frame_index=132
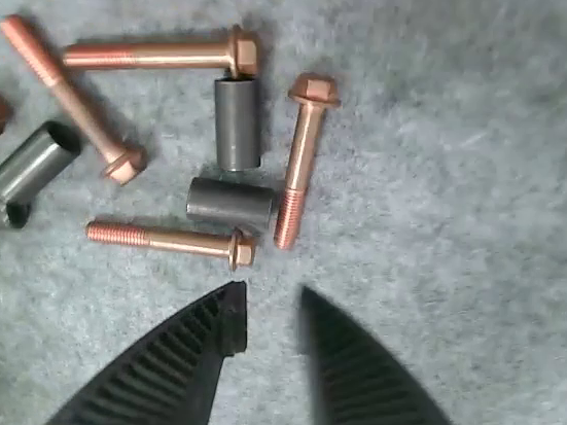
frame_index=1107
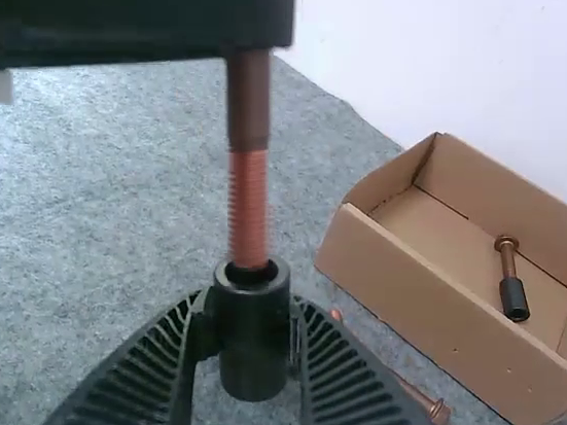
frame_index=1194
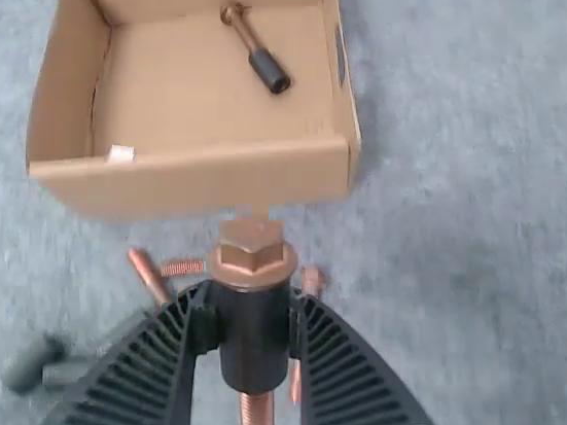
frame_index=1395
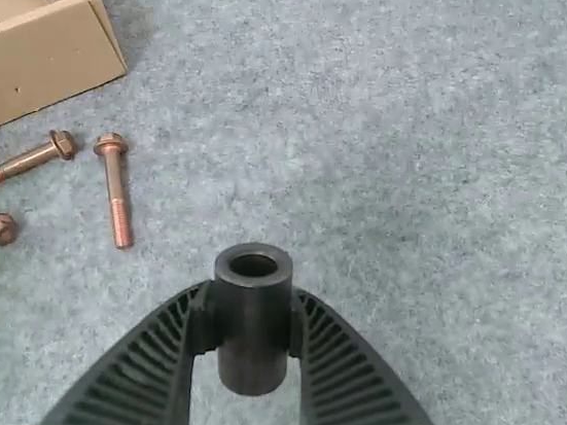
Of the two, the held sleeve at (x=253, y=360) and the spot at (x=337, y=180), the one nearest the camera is the held sleeve at (x=253, y=360).
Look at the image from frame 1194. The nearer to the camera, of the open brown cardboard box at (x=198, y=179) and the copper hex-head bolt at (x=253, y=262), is the copper hex-head bolt.
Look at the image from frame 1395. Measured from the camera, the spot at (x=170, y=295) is 266 millimetres away.
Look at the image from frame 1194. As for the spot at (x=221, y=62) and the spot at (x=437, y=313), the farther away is the spot at (x=221, y=62).
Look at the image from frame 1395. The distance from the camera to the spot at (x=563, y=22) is 332 millimetres.
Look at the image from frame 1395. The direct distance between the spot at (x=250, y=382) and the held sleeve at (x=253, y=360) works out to 8 millimetres.
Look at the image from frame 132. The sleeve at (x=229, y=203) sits 188 millimetres from the camera.
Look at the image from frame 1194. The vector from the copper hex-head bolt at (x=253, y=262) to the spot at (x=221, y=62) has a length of 289 millimetres.
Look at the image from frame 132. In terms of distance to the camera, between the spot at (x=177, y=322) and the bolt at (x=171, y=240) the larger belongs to the bolt at (x=171, y=240).
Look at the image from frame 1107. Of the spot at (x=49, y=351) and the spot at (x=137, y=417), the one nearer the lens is the spot at (x=137, y=417).
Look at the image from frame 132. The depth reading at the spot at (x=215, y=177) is 199 millimetres.
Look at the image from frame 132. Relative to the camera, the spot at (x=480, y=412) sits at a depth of 246 millimetres.
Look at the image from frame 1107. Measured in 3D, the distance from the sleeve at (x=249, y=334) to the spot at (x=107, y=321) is 195 millimetres.
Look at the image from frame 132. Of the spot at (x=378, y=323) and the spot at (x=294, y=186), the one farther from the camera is the spot at (x=378, y=323).
